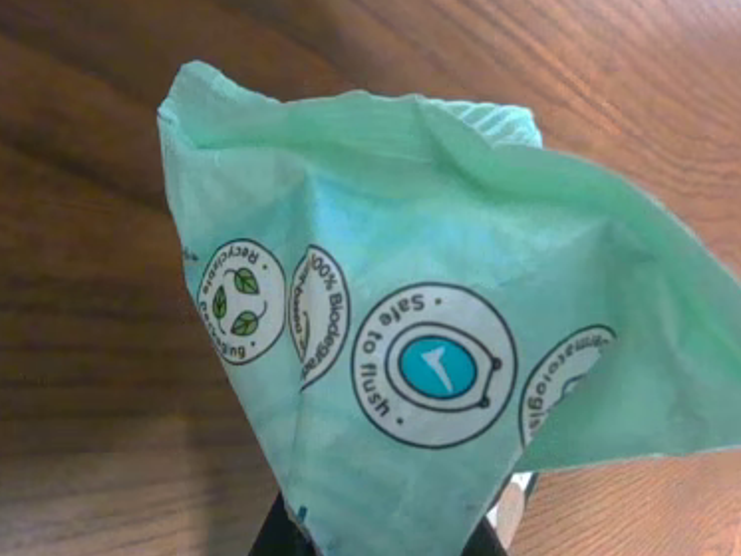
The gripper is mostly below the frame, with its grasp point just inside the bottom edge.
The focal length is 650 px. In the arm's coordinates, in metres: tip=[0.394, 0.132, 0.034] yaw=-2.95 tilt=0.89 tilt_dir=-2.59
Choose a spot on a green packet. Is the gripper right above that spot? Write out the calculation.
Green packet: at (453, 292)
Spot straight below the gripper: (197, 460)
Gap right in the picture ≈ -0.010 m, ignoring height (the point only appears right of the landing spot because of the viewpoint)
Gap up in the picture ≈ 0.040 m
Picture right, in the arm's axes = (cos(yaw), sin(yaw)) = (cos(-2.95), sin(-2.95)) = (-0.982, -0.190)
Picture up, in the arm's axes = (-sin(yaw), cos(yaw)) = (0.190, -0.982)
Move = gap right * picture right + gap up * picture up = -0.010 * (-0.982, -0.190) + 0.040 * (0.190, -0.982) = (0.017, -0.037) m
Goal = tip + move = (0.394, 0.132) + (0.017, -0.037) = (0.411, 0.095) m
Length of the move = sqrt(0.017^2 + (-0.037)^2) = 0.041 m
Lined up (within 0.02 m)? 0.041 >= 0.02, so no
